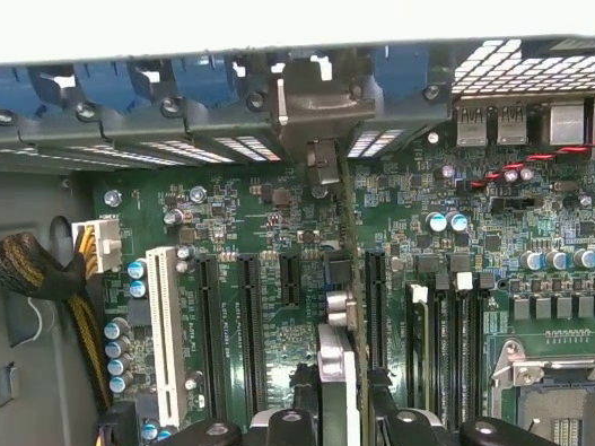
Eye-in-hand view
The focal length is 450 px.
Prompt: I'd like the distance from the camera to the bare metal processor socket located at column 566, row 399. Measure in inches. Number only.
Response: 8

Prompt: Give me the range from the camera to the green motherboard located at column 254, row 225. Measure in inches. Number only.
Response: 9

Prompt: Is the surface at column 185, row 409 less than 3.8 in from the camera?
Response: no

